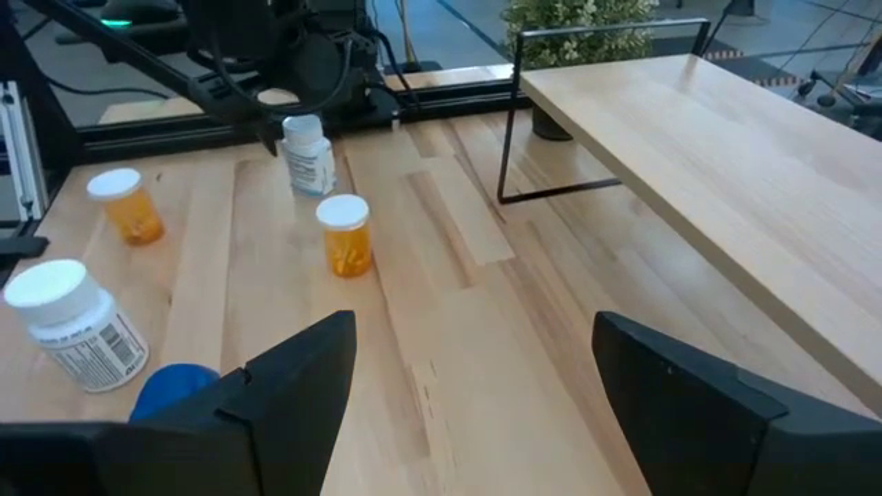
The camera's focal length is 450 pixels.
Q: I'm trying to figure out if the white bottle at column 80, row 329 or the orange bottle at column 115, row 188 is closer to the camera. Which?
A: white bottle
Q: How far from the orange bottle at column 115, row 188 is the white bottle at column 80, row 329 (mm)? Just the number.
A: 174
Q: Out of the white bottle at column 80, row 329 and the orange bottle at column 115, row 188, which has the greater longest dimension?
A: white bottle
